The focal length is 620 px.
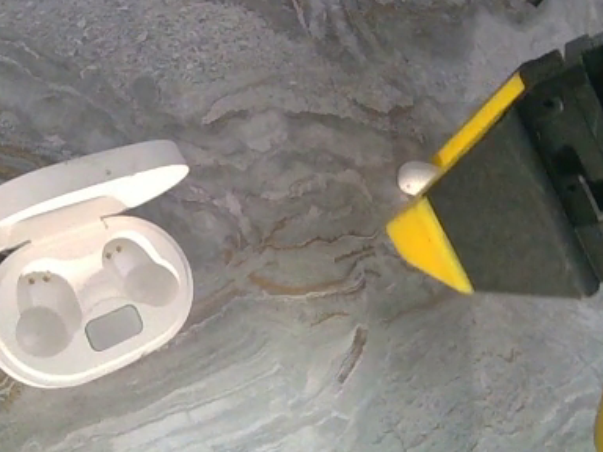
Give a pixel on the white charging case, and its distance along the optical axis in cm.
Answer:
(88, 281), 16.9 cm

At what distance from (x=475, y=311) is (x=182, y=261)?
148mm

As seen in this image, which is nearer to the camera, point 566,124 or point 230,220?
point 566,124

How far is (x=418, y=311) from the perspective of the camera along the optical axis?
26.0 cm

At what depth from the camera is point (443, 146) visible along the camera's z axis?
0.30m

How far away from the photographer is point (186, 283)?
185 mm

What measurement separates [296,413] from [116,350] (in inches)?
2.86

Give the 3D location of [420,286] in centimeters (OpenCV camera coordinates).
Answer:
(5.0, 2.5, 26.6)

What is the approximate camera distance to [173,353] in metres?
0.20

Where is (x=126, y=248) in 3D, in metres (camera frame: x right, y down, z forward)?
(-0.051, 0.007, 0.177)

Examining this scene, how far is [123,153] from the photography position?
14.7 centimetres

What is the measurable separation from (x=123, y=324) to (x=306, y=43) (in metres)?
0.16

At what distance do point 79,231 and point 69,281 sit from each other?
0.01 m

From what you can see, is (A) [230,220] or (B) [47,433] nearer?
(B) [47,433]

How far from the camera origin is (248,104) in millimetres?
244

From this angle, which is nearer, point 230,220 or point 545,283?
point 545,283

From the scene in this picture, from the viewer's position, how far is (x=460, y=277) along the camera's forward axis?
0.20 metres

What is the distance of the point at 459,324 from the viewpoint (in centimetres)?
27.1
